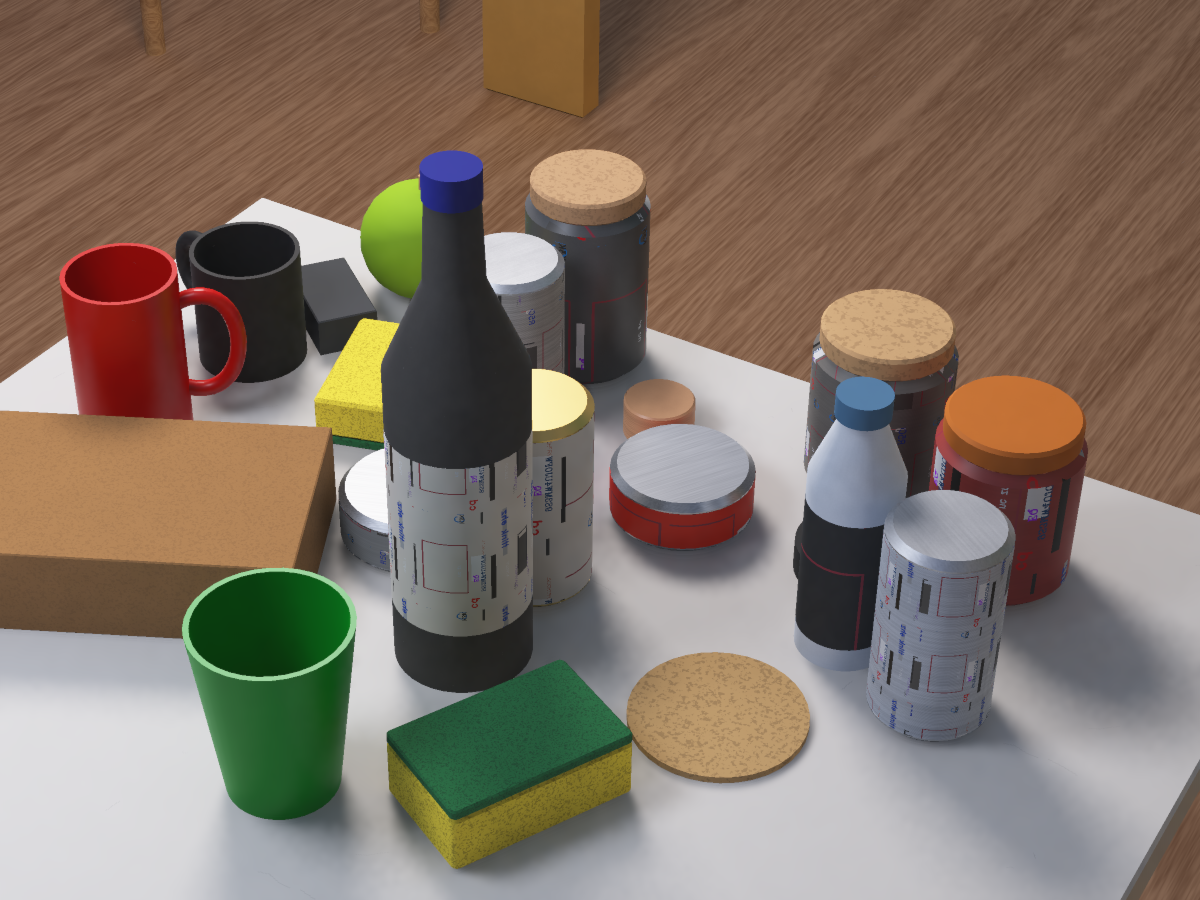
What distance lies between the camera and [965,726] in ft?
4.087

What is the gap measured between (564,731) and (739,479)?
239 mm

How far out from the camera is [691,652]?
1306mm

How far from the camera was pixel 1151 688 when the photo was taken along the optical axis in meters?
1.288

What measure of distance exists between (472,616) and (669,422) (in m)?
0.246

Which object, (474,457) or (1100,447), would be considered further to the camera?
(1100,447)

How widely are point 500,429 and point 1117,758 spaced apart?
14.46 inches

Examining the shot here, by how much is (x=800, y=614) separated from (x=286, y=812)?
0.978 ft

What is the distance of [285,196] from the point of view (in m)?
2.963

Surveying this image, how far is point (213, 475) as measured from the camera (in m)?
1.339

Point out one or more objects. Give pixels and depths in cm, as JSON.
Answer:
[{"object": "can", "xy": [681, 487], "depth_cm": 136.8}, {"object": "jar", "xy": [1018, 469], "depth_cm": 128.1}]

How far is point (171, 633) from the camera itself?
1306mm

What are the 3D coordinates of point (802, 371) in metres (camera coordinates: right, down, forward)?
(0.227, -0.088, 2.671)

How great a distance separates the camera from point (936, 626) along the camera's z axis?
47.26 inches

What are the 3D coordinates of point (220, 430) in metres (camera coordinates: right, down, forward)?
(-0.219, -0.011, 1.374)

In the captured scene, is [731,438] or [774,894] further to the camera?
[731,438]

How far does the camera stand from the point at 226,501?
4.332 feet

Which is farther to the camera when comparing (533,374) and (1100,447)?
(1100,447)
